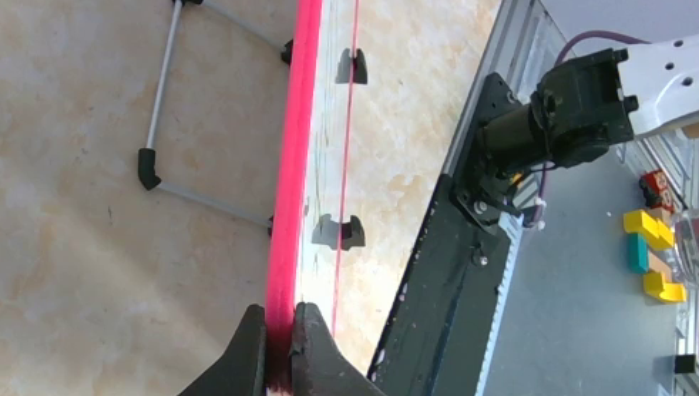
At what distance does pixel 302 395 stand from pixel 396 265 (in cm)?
44.5

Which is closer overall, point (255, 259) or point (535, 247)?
point (255, 259)

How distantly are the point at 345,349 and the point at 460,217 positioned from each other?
20.9cm

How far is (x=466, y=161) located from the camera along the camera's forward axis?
63.8cm

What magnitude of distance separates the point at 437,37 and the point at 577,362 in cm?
39.0

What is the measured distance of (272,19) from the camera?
0.496 meters

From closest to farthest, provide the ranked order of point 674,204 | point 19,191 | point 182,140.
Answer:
point 19,191, point 182,140, point 674,204

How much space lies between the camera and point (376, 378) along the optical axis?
476mm

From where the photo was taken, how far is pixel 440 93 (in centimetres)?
65.2

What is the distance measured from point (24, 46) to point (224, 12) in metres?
0.157

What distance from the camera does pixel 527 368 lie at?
0.629 m

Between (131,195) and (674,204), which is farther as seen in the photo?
(674,204)

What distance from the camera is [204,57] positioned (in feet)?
1.433

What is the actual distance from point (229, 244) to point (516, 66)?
50.5 centimetres

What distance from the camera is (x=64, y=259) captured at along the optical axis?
1.069ft

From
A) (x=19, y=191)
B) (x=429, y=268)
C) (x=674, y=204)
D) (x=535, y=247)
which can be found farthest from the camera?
(x=674, y=204)

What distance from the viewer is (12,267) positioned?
0.305 metres

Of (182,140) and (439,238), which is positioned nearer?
(182,140)

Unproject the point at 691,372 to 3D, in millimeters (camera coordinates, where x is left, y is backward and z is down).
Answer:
(-473, -890, 244)

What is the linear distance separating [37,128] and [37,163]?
0.067 feet

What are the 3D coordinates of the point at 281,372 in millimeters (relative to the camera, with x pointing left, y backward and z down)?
(11, -98, 28)

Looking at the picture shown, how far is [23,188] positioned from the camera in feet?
1.049

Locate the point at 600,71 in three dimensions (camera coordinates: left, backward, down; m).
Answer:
(-0.214, -0.563, -0.108)
